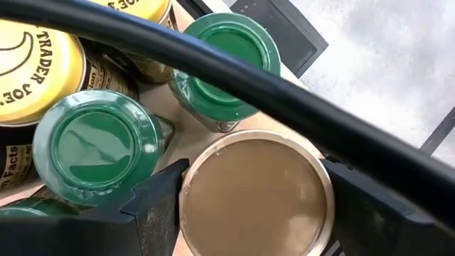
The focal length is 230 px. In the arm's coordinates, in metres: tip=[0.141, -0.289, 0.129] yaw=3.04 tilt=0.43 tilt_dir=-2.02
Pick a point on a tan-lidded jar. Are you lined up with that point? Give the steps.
Tan-lidded jar: pixel (257, 195)
Spot straight below the gripper: (253, 168)
Offset right in the image ≈ -0.004 m
Offset up in the image ≈ -0.007 m
Image right, in the arm's axes = (cos(yaw), sin(yaw)) = (cos(3.04), sin(3.04)) = (-0.995, 0.101)
Image up, in the arm's axes = (-sin(yaw), cos(yaw)) = (-0.101, -0.995)
Move = offset right * image right + offset up * image up = -0.004 * (-0.995, 0.101) + (-0.007) * (-0.101, -0.995) = (0.005, 0.007) m
Target = tip + move = (0.141, -0.289) + (0.005, 0.007) = (0.146, -0.282) m
Length of the move = sqrt(0.005^2 + 0.007^2) = 0.009 m
Lined up (within 0.02 m)? 0.009 < 0.02, so yes
